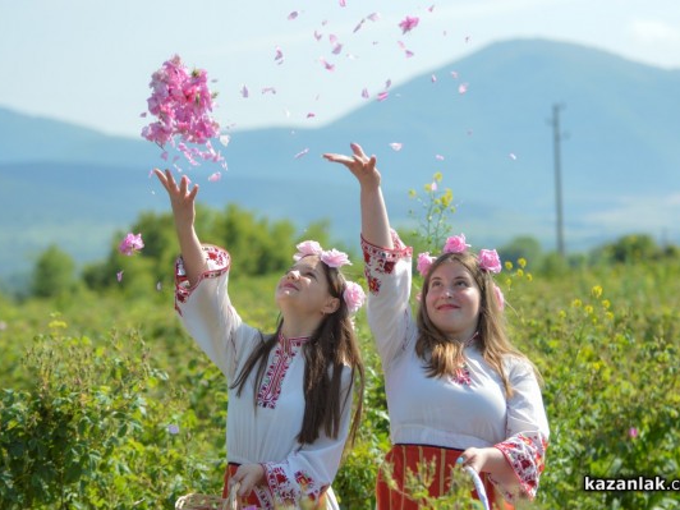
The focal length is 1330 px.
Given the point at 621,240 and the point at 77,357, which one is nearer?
the point at 77,357

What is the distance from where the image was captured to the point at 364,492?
473cm

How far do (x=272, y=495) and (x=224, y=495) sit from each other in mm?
195

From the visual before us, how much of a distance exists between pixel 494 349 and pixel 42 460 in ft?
4.84

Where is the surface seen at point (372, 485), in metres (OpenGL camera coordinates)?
(0.12, -0.82, -4.73)

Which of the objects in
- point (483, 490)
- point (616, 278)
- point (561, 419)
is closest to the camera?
point (483, 490)

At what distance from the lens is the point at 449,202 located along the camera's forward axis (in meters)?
4.73

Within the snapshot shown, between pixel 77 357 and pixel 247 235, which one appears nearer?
pixel 77 357

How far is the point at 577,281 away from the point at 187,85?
12.1m

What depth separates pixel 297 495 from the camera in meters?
3.52

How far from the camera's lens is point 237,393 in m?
3.74

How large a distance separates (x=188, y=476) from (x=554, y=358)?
1.56 metres

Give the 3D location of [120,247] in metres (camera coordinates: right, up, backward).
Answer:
(-0.65, 0.02, -3.91)

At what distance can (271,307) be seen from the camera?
1207cm

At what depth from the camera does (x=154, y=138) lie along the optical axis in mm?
3789

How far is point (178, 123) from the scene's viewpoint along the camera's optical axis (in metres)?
3.83

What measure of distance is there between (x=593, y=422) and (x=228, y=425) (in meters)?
1.86

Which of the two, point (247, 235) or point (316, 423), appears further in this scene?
point (247, 235)

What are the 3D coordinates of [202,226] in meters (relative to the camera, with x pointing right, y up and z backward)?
(-5.02, 1.03, -48.52)

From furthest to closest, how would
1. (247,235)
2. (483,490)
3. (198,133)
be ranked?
1. (247,235)
2. (198,133)
3. (483,490)

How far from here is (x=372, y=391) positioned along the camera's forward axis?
16.9 feet

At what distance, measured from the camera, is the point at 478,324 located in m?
3.82

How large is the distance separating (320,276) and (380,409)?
1.44m
